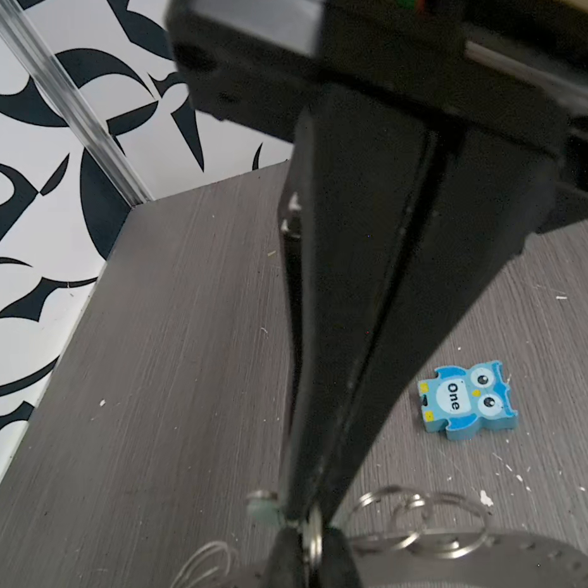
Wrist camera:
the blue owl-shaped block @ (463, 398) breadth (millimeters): 69
